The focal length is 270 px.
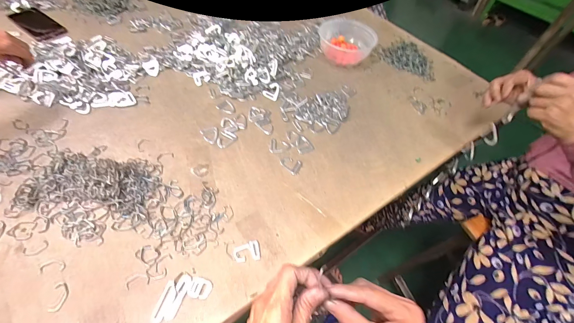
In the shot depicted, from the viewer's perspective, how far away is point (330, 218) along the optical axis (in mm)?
498

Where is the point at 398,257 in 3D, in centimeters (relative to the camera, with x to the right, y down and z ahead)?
(56.2, 48.2, 136.2)

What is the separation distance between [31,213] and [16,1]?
0.840m

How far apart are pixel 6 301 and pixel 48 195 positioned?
16.8cm

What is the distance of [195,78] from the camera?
70.3 cm

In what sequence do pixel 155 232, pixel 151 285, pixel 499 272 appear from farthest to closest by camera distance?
1. pixel 499 272
2. pixel 155 232
3. pixel 151 285

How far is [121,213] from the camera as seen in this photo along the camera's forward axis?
0.463m

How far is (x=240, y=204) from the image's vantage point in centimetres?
49.6

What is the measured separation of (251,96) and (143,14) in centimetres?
53.1

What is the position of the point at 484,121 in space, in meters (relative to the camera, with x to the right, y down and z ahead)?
(0.488, -0.098, 0.669)

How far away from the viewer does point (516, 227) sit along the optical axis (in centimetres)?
60.0

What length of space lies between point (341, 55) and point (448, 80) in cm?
32.1

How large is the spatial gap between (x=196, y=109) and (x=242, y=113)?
4.32 inches

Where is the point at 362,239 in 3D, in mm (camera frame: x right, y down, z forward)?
(341, 354, 1224)

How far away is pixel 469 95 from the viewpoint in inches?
29.46

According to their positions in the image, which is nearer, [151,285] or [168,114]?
[151,285]

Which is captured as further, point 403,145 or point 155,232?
point 403,145

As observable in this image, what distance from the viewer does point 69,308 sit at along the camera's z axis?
37.8cm

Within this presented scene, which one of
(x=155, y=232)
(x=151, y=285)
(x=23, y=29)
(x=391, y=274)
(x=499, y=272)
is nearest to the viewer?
(x=151, y=285)

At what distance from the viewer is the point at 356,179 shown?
21.68 inches

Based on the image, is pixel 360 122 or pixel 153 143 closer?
pixel 153 143

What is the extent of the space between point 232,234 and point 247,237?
2.7cm

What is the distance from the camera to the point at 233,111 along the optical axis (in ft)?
2.111
